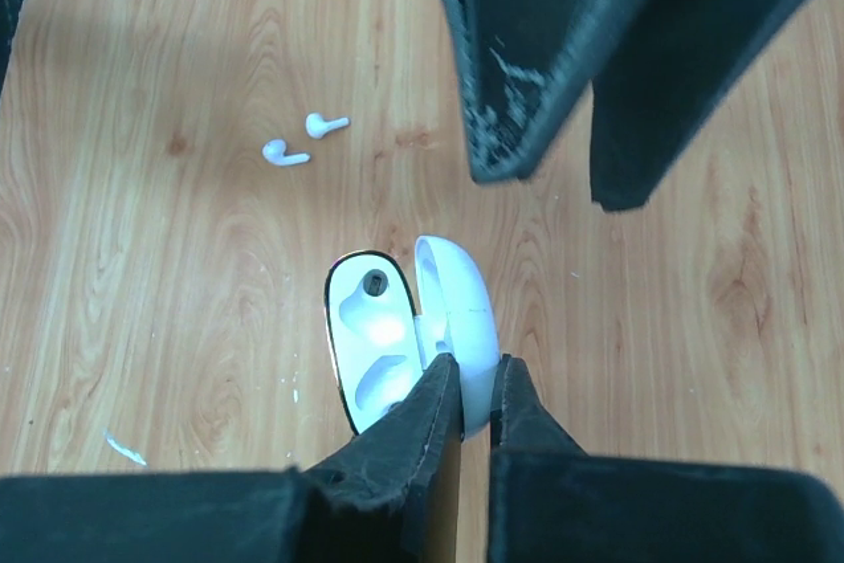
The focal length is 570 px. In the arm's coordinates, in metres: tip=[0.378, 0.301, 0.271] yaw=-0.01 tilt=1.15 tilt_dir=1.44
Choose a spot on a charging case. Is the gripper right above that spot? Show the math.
Charging case: pixel (388, 338)
Spot straight below the gripper: (398, 424)
Error right in the image ≈ -0.022 m
Error up in the image ≈ 0.009 m
Image right, in the arm's axes = (cos(yaw), sin(yaw)) = (cos(-0.01), sin(-0.01)) = (1.000, -0.010)
Image up, in the arm's axes = (-sin(yaw), cos(yaw)) = (0.010, 1.000)
Move = error right * image right + error up * image up = -0.022 * (1.000, -0.010) + 0.009 * (0.010, 1.000) = (-0.022, 0.009) m
Goal = tip + move = (0.378, 0.301) + (-0.022, 0.009) = (0.356, 0.310) m
Length of the move = sqrt((-0.022)^2 + 0.009^2) = 0.024 m
Lined up (within 0.02 m)? 0.024 >= 0.02, so no
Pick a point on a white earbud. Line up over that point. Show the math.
White earbud: pixel (274, 149)
Spot straight below the gripper: (398, 424)
Error right in the image ≈ -0.095 m
Error up in the image ≈ 0.191 m
Image right, in the arm's axes = (cos(yaw), sin(yaw)) = (cos(-0.01), sin(-0.01)) = (1.000, -0.010)
Image up, in the arm's axes = (-sin(yaw), cos(yaw)) = (0.010, 1.000)
Move = error right * image right + error up * image up = -0.095 * (1.000, -0.010) + 0.191 * (0.010, 1.000) = (-0.093, 0.192) m
Goal = tip + move = (0.378, 0.301) + (-0.093, 0.192) = (0.285, 0.493) m
Length of the move = sqrt((-0.093)^2 + 0.192^2) = 0.213 m
Lined up before the move (within 0.02 m)? 0.213 >= 0.02, so no
